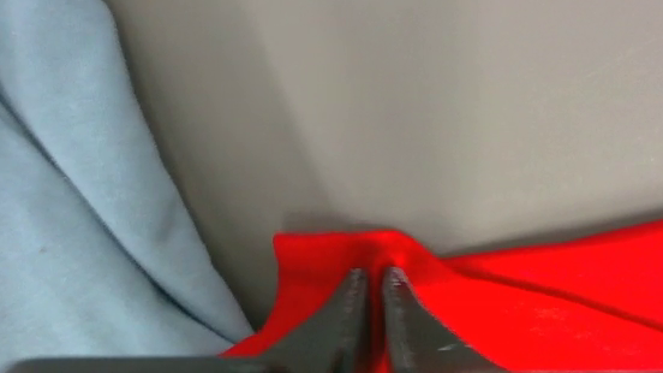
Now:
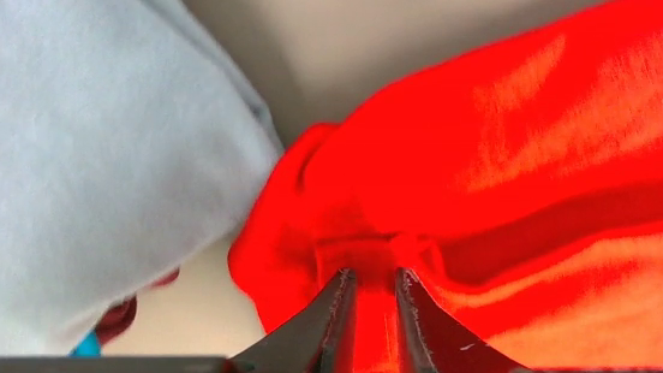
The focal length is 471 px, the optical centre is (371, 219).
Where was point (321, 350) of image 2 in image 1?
on the gripper
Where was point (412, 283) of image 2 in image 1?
on the gripper
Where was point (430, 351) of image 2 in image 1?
on the gripper
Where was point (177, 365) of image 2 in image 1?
on the gripper
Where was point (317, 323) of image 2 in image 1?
on the gripper
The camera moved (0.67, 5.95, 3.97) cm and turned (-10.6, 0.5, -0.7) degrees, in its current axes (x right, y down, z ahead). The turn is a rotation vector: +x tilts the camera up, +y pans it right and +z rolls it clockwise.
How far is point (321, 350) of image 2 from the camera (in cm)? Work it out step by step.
Same point in image 1: it moves with the camera, so can't triangulate
Depth ≈ 8.3 cm
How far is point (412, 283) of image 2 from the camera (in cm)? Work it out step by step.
Same point in image 1: it moves with the camera, so can't triangulate
Depth ≈ 12.8 cm
